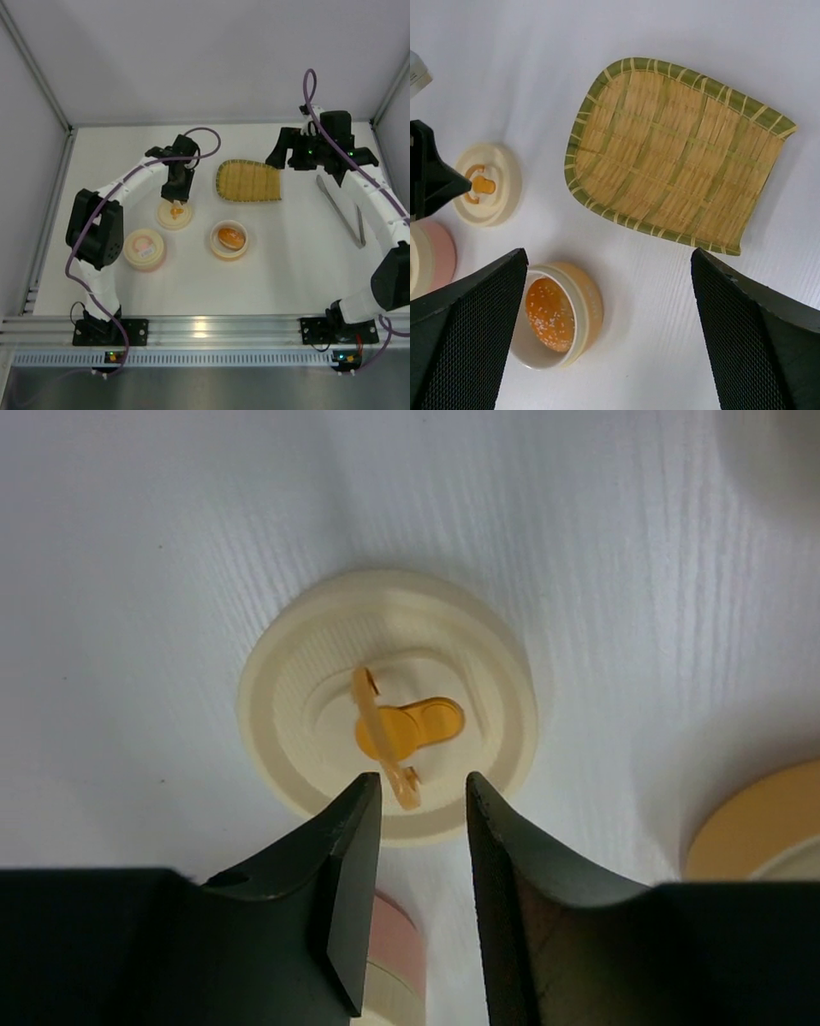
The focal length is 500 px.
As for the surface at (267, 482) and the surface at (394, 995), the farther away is the surface at (394, 995).
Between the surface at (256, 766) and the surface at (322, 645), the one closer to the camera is the surface at (322, 645).
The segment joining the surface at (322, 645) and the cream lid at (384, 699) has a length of 3 cm.
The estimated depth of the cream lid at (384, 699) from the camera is 19 cm.
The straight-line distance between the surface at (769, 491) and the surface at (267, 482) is 16 cm.
